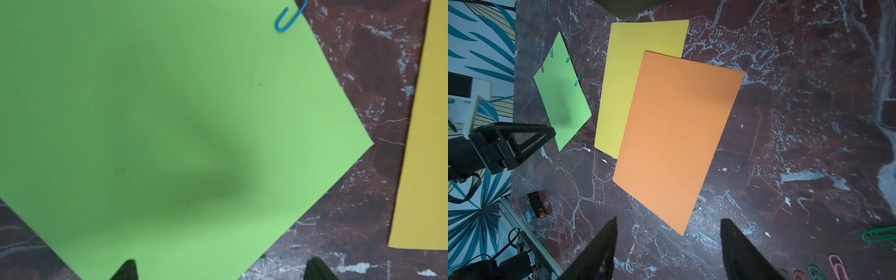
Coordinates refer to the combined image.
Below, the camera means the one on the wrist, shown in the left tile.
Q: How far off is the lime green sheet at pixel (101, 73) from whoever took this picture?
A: 106 mm
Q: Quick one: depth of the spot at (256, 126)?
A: 126 mm
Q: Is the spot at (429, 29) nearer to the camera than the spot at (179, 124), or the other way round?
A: The spot at (179, 124)
